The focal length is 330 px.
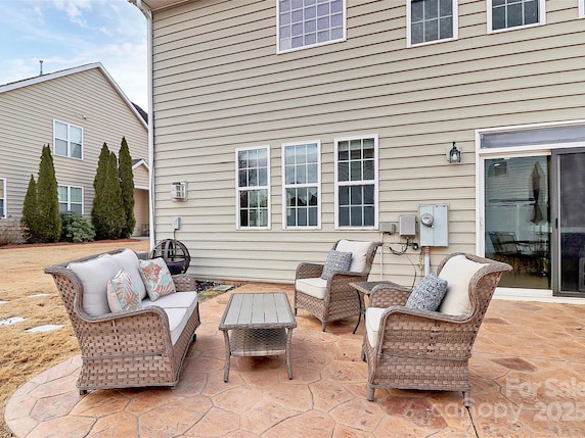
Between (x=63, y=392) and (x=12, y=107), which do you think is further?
(x=12, y=107)

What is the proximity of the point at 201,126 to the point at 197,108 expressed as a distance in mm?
352

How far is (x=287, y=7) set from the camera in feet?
18.5

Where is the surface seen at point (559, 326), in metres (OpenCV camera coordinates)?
(2.88, 1.16, 3.61)

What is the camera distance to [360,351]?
2934mm

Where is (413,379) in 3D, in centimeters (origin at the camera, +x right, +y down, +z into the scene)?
(77, 102, 211)

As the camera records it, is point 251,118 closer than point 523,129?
No

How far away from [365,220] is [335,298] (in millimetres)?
2030

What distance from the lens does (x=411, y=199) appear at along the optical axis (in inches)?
198

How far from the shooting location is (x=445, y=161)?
4.86 meters

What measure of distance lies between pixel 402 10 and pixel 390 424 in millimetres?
5431

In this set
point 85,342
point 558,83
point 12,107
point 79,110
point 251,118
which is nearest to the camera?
point 85,342

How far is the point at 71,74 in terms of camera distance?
1237 cm

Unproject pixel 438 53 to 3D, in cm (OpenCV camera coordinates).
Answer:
(214, -244, 488)

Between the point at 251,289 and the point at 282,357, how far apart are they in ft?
8.70

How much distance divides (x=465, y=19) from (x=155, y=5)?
5456 millimetres

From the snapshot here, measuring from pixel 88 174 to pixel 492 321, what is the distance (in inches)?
591

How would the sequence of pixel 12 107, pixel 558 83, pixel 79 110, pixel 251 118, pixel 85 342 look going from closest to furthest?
pixel 85 342 → pixel 558 83 → pixel 251 118 → pixel 12 107 → pixel 79 110

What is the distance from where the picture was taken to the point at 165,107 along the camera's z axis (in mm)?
6519

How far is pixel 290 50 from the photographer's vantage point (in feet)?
18.4

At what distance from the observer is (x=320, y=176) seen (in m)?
5.45

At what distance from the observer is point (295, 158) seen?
5.66 metres

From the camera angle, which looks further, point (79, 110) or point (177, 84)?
point (79, 110)
